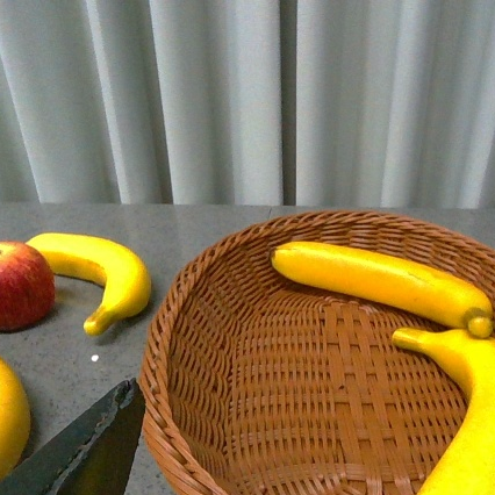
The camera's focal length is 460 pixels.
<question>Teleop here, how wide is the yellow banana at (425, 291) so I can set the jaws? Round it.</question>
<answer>About 4 cm across.</answer>
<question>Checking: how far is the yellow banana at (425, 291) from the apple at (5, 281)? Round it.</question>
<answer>The distance is about 33 cm.</answer>
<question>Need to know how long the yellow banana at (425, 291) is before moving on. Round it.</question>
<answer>It's 18 cm long.</answer>
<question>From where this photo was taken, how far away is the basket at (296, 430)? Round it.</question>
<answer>Somewhere near 28 cm.</answer>
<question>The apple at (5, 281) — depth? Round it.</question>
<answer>36 cm or so.</answer>
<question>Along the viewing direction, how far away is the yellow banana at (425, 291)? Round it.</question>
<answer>Roughly 35 cm.</answer>
